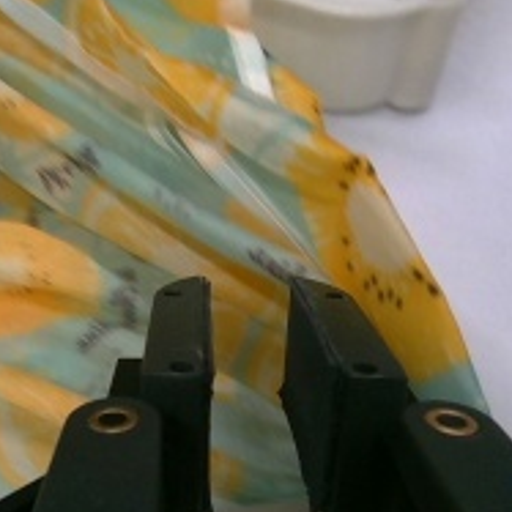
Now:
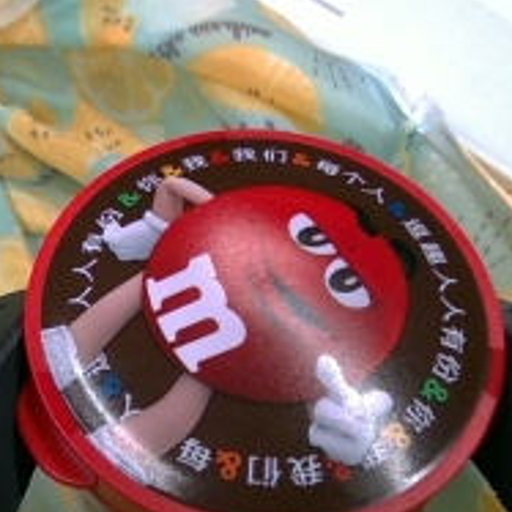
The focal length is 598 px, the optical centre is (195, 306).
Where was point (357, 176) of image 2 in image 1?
out of view
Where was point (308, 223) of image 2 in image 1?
out of view
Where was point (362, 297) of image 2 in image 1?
out of view
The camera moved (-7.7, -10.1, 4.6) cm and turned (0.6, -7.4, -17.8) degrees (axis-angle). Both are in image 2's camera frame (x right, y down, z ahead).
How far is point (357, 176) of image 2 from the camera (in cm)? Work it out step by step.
Match in image 1: out of view, so can't triangulate
Depth ~ 9.3 cm
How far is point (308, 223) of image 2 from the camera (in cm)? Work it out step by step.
Match in image 1: out of view, so can't triangulate
Depth ~ 8.8 cm
